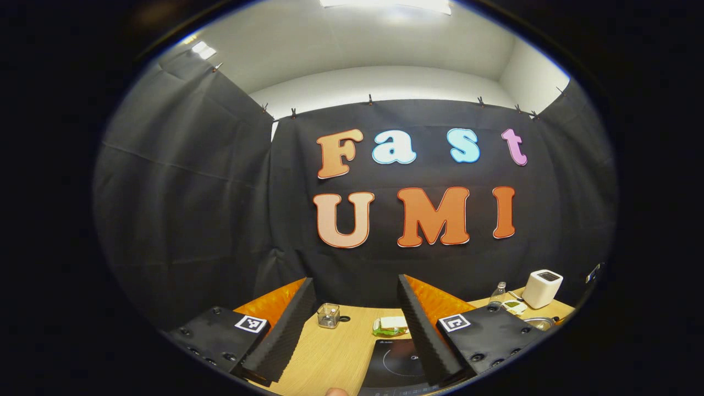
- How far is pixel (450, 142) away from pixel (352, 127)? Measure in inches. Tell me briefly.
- About 22.1in, straight-line.
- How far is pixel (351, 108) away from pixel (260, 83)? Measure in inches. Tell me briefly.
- About 80.9in, straight-line.
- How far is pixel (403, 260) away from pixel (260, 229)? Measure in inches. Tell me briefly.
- About 27.4in, straight-line.
